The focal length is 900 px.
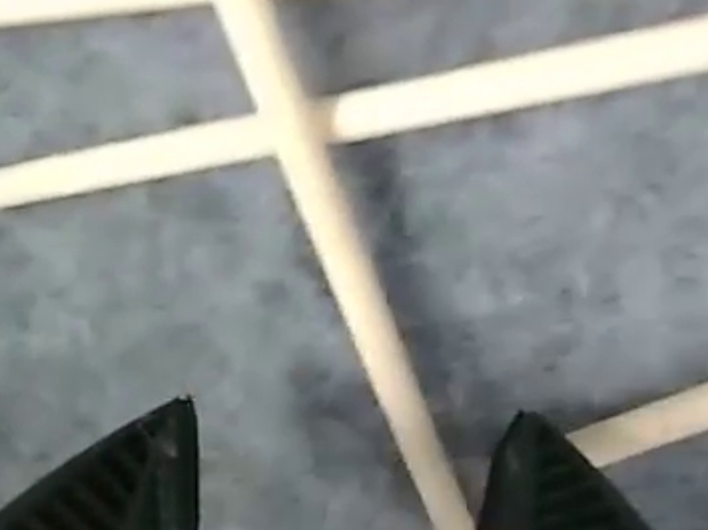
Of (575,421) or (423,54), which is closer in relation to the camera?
(423,54)

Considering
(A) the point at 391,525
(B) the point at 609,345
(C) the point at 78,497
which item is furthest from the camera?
(A) the point at 391,525

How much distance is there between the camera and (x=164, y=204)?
0.125m

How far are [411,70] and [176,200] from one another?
0.123 ft

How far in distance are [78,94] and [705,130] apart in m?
0.078

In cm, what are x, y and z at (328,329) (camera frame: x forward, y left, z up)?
(13.0, 0.4, -0.9)

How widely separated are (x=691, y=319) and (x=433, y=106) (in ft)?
0.143

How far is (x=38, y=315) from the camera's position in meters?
0.139

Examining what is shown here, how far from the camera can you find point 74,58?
0.382ft

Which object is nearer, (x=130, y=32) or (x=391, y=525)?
(x=130, y=32)

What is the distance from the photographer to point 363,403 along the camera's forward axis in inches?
5.31

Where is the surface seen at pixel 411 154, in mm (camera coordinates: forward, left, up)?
(115, -7, 14)

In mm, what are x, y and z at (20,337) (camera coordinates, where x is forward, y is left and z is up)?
(143, 54, -12)

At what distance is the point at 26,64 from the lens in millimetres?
118

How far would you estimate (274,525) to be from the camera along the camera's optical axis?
0.495ft

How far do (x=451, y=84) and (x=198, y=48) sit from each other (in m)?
0.032

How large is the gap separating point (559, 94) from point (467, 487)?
6.3 centimetres

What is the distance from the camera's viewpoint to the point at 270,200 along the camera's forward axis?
0.398 feet

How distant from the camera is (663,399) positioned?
122 mm

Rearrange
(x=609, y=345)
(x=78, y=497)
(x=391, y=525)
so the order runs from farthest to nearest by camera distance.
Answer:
1. (x=391, y=525)
2. (x=609, y=345)
3. (x=78, y=497)

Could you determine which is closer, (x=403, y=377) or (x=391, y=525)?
(x=403, y=377)

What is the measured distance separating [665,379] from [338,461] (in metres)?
0.049

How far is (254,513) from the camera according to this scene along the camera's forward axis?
0.151 meters
